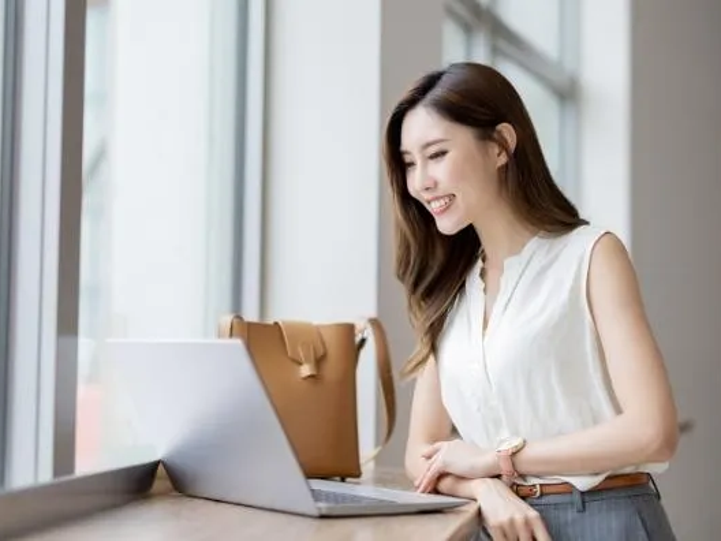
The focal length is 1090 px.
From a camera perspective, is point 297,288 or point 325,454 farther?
point 297,288

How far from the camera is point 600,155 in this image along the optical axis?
12.3 feet

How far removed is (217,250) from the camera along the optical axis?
6.73 ft

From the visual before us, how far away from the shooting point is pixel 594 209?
148 inches

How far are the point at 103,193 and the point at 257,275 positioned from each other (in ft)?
1.12

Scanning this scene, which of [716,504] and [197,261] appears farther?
[716,504]

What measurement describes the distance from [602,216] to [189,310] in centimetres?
206

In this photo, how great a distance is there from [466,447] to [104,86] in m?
0.86

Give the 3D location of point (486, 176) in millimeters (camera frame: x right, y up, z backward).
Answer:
(171, 127, -1479)

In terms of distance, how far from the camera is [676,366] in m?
3.95

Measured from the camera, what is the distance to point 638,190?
3.74m

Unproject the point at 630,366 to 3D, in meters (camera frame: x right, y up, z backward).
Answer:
(0.34, -0.12, -1.36)

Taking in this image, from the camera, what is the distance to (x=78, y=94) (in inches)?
55.2

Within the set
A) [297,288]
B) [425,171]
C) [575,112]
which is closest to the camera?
[425,171]

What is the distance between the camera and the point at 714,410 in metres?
4.42

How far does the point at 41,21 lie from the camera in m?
1.40

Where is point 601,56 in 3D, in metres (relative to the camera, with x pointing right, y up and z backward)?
(0.82, 0.73, -3.73)

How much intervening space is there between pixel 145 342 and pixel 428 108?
1.64 ft

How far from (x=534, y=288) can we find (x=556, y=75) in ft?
7.63

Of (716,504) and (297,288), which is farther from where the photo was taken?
(716,504)

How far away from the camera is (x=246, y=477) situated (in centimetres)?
127

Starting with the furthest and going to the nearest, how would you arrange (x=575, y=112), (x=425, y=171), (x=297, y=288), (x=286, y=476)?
1. (x=575, y=112)
2. (x=297, y=288)
3. (x=425, y=171)
4. (x=286, y=476)

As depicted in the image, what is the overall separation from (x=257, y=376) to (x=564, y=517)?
50cm
